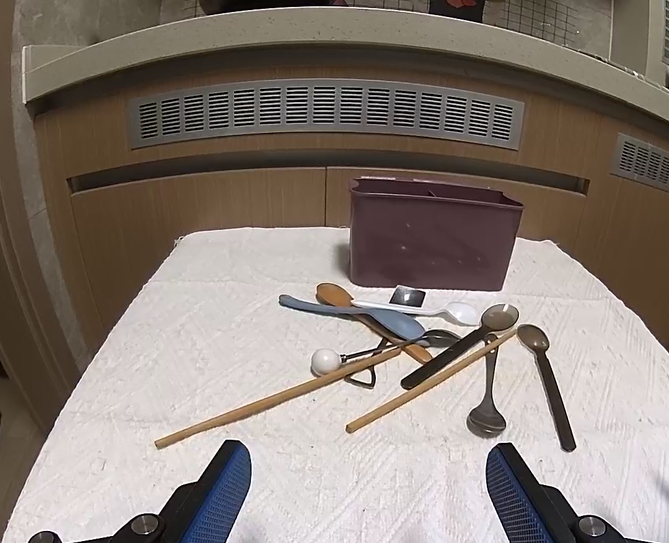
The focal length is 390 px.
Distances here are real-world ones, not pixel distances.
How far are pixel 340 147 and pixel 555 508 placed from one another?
0.534 meters

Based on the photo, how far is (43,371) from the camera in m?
0.548

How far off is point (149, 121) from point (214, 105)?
107 mm

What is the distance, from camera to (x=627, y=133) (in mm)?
508

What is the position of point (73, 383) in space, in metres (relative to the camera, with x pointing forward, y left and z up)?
(0.608, 0.514, -0.188)

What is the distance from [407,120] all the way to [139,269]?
1.618 ft

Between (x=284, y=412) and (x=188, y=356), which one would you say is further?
(x=188, y=356)

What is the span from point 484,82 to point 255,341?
478 mm

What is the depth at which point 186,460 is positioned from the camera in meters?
0.212

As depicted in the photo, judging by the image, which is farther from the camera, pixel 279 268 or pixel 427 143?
pixel 427 143

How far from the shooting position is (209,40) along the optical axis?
0.447 metres

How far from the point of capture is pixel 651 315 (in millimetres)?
670

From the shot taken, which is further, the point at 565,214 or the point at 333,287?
the point at 565,214

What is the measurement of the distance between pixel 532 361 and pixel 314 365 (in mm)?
191

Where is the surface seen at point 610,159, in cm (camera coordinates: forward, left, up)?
(53.1, -46.5, 22.1)

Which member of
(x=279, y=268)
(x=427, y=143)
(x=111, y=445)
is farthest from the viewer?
(x=427, y=143)

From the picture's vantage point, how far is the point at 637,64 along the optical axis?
0.779 meters

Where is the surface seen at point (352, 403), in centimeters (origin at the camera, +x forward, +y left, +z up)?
(26.3, -1.2, -9.3)

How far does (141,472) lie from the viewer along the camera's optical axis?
200 mm

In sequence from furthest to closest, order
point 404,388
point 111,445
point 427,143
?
point 427,143
point 404,388
point 111,445

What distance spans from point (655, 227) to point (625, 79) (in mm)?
315

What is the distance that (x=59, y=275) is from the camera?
599 millimetres

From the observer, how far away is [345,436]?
0.236 m
